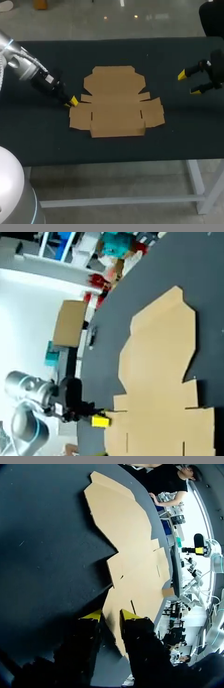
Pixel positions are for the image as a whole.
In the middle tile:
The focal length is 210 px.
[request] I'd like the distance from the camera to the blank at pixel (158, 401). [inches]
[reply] 13.6 in.
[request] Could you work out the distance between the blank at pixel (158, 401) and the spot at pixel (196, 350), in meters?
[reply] 0.117 m.
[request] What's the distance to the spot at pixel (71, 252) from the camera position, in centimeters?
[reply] 344.7 cm.
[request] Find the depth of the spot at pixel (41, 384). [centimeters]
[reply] 59.2 cm.
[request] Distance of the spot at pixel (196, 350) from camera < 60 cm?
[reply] Yes.
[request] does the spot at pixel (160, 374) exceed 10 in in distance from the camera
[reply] Yes.
